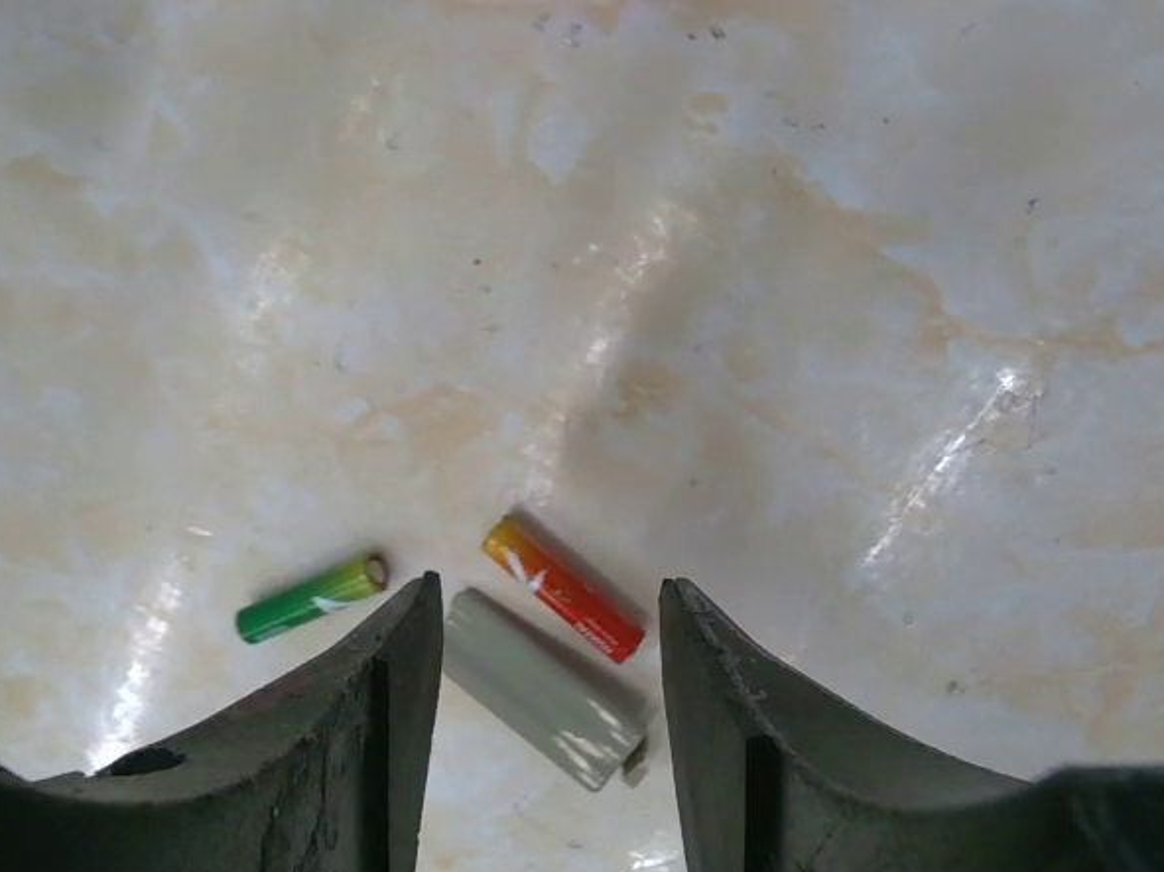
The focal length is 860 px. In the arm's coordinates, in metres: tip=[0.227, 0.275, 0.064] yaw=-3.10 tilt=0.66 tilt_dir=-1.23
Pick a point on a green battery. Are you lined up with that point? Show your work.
Green battery: at (353, 581)
Going straight down, the gripper lands at: (602, 514)
Offset right in the image ~ -0.061 m
Offset up in the image ~ -0.020 m
Image right, in the arm's axes = (cos(yaw), sin(yaw)) = (cos(-3.10), sin(-3.10)) = (-0.999, -0.042)
Image up, in the arm's axes = (-sin(yaw), cos(yaw)) = (0.042, -0.999)
Move = offset right * image right + offset up * image up = -0.061 * (-0.999, -0.042) + (-0.020) * (0.042, -0.999) = (0.060, 0.023) m
Target = tip + move = (0.227, 0.275) + (0.060, 0.023) = (0.287, 0.298) m
Distance to move = sqrt(0.060**2 + 0.023**2) = 0.064 m
Lined up (within 0.02 m)? 0.064 >= 0.02, so no
